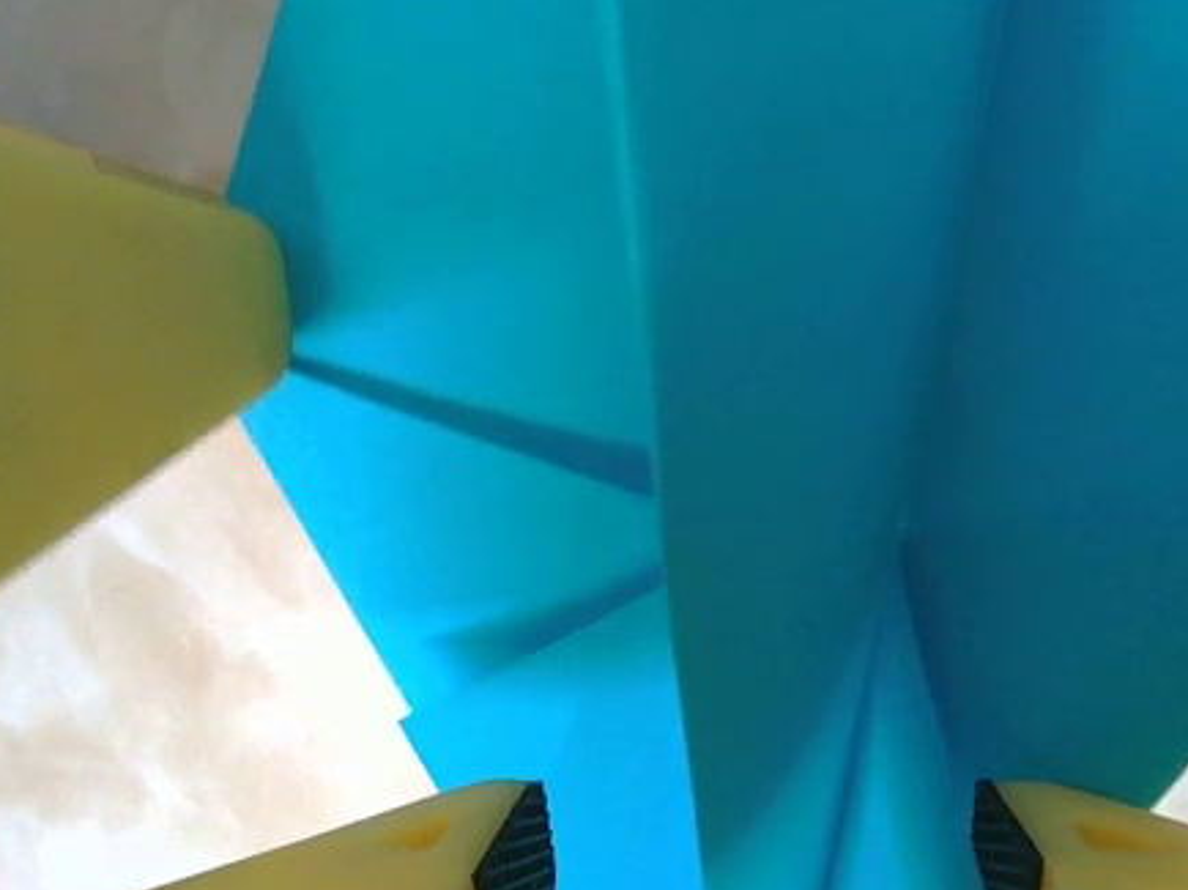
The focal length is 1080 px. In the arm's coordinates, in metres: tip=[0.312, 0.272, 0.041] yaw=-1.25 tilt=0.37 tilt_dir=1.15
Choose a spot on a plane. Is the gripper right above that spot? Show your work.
Plane: pixel (1167, 305)
Going straight down, the gripper lands at: (815, 723)
Error right in the picture ≈ 0.031 m
Error up in the picture ≈ 0.043 m
Picture right, in the arm's axes = (cos(yaw), sin(yaw)) = (cos(-1.25), sin(-1.25)) = (0.315, -0.949)
Picture up, in the arm's axes = (-sin(yaw), cos(yaw)) = (0.949, 0.315)
Move = error right × picture right + error up × picture up = 0.031 × (0.315, -0.949) + 0.043 × (0.949, 0.315) = (0.051, -0.016) m
Goal = tip + move = (0.312, 0.272) + (0.051, -0.016) = (0.363, 0.256) m
Length of the move = √(0.051² + (-0.016)²) = 0.053 m
Lined up (within 0.02 m)? 0.053 ≥ 0.02, so no
